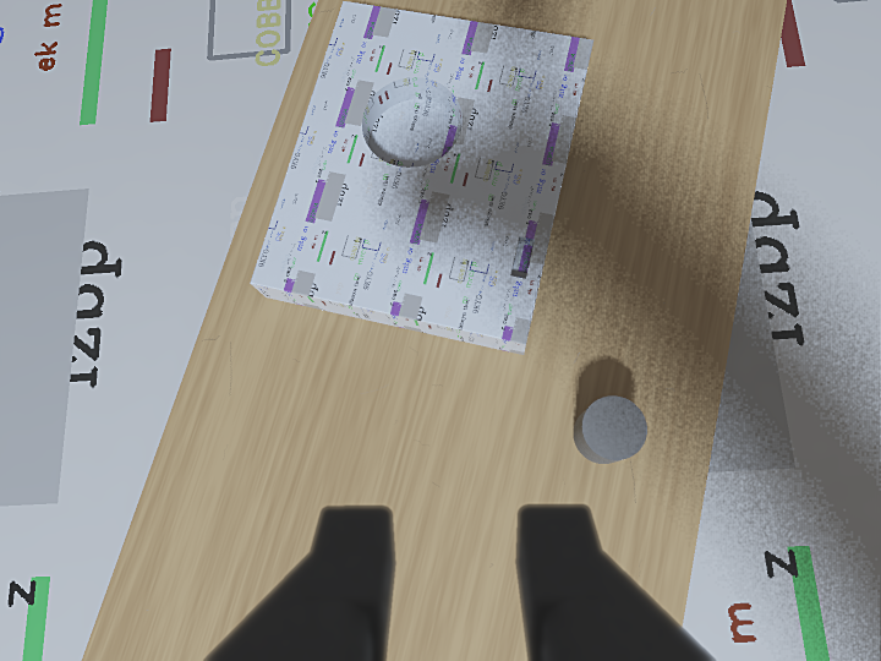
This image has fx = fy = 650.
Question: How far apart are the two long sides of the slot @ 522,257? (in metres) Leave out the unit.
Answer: 0.008

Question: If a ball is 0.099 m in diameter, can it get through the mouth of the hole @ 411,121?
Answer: No

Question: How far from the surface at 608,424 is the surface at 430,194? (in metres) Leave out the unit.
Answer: 0.140

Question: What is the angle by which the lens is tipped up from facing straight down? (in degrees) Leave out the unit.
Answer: 15

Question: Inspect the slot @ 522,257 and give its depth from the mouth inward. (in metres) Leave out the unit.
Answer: 0.009

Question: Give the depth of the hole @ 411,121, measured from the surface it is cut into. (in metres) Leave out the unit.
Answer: 0.019

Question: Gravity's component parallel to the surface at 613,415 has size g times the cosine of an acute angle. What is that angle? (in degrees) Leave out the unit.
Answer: 90

